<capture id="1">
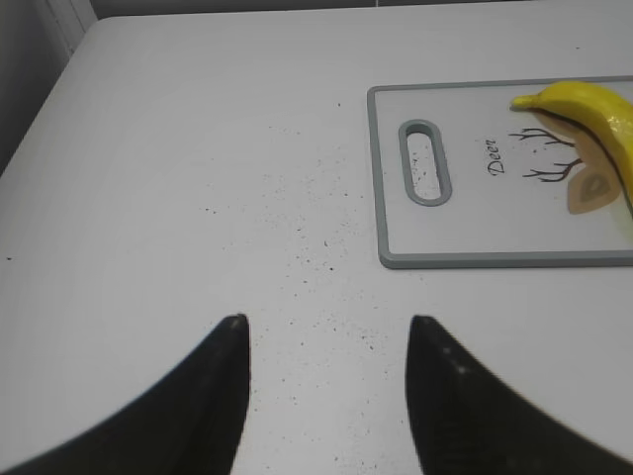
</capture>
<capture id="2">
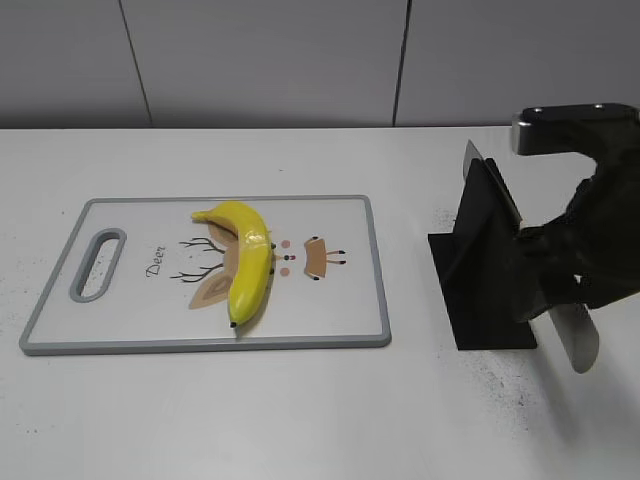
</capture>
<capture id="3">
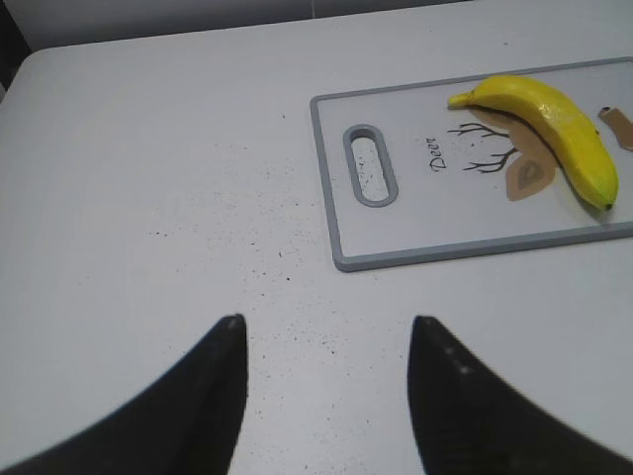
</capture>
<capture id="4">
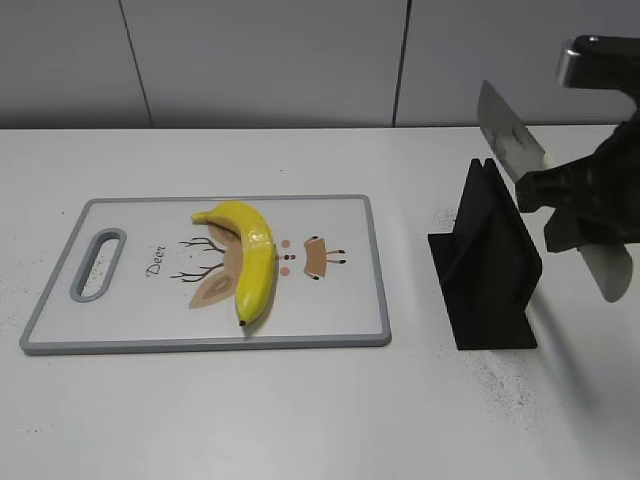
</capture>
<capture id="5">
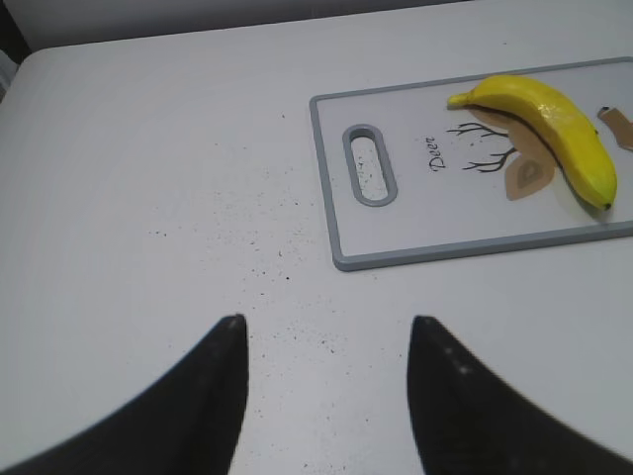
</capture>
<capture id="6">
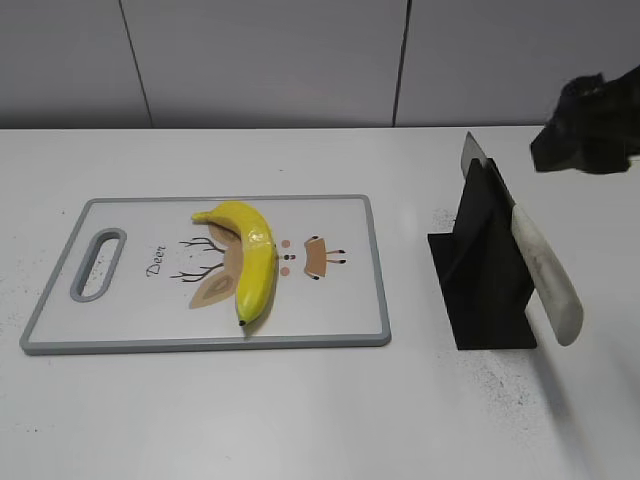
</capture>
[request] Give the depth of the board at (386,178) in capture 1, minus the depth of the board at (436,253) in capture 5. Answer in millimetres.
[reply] 60 mm
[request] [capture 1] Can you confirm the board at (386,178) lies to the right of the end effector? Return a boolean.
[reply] True
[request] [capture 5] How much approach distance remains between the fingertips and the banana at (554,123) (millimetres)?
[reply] Approximately 347 mm
